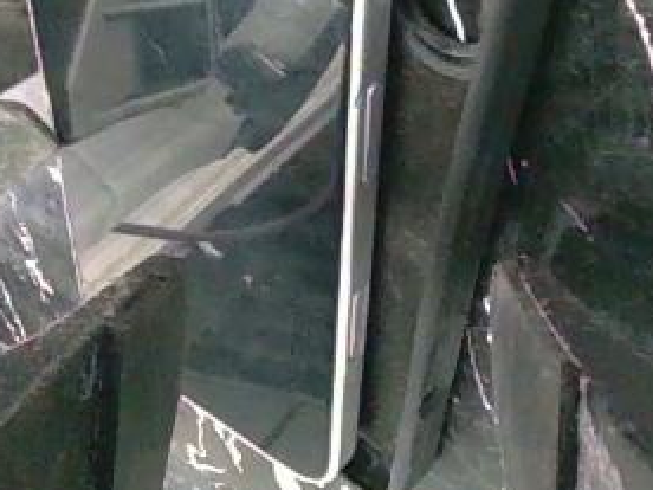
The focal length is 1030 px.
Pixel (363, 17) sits 13 cm from the camera.
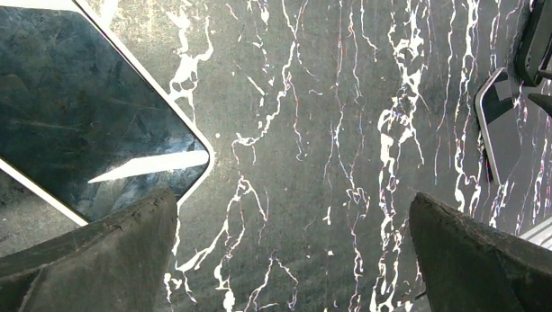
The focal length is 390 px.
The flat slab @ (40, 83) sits 17 cm from the camera.
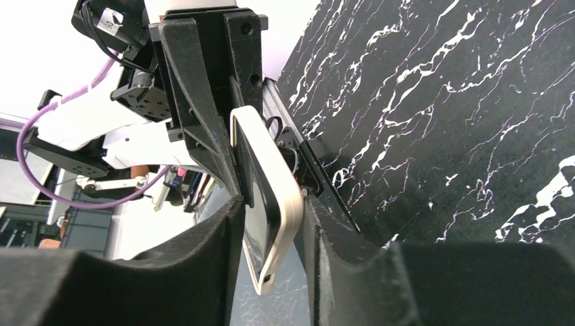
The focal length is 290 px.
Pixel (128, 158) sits 47 cm from the camera.
